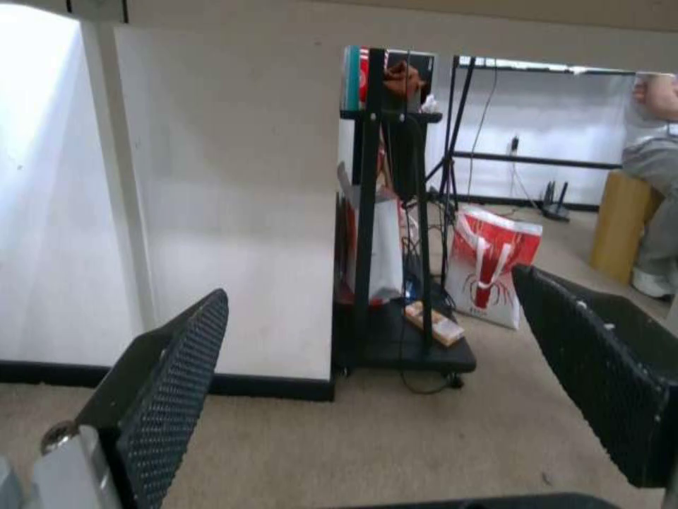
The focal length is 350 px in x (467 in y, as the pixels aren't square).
Operator: I want the one farther from the camera, pixel column 44, row 220 or pixel column 460, row 358.
[A] pixel column 460, row 358 [B] pixel column 44, row 220
Robot: A
Operator: I want the one farther from the camera, pixel column 527, row 348 or pixel column 30, row 238.
[A] pixel column 527, row 348 [B] pixel column 30, row 238
Robot: A
Operator: I want the one farther from the camera, pixel column 341, row 291 or pixel column 462, row 434.
[A] pixel column 462, row 434 [B] pixel column 341, row 291
Robot: B
Operator: Quick check: how far is pixel column 341, row 291 from pixel column 460, row 358?
[A] 19.0 cm [B] 40.6 cm
Robot: B
Operator: What's the camera's distance to pixel column 20, row 441?
[A] 76.8 cm [B] 38.0 cm [C] 154.9 cm [D] 312.7 cm
Robot: A
Operator: Length of the straight line joining pixel column 20, row 441 and pixel column 527, row 348?
[A] 67.7 cm [B] 144.7 cm
Robot: B
